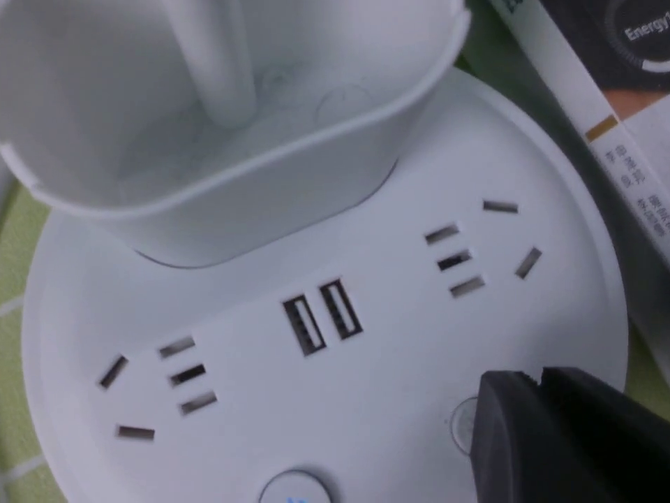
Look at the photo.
Input: Work out how far the point at (412, 140) is from the camera's viewpoint. Tell me briefly.
Output: The point at (412, 140) sits about 142 millimetres away.
Input: How far is the point at (276, 443) to the point at (149, 303)? Tell me briefly.
Output: Looks like 40 millimetres.
Input: Camera-to-point at (149, 303) range? Tell me briefly.
Output: Approximately 133 millimetres.
Input: At what distance from the camera does the point at (664, 32) appear? Tell me briefly.
Output: 142 millimetres, roughly.
Input: Determine whether the point at (276, 443) is positioned at a distance of less than 200 millimetres from the camera. Write 1 for yes and 0 for no.
Output: 1
Input: Distance of the point at (289, 309) relative to the point at (412, 140)? Tell me briefly.
Output: roughly 46 millimetres
Input: Range to the point at (142, 159)? Tell me briefly.
Output: It's 139 millimetres away.
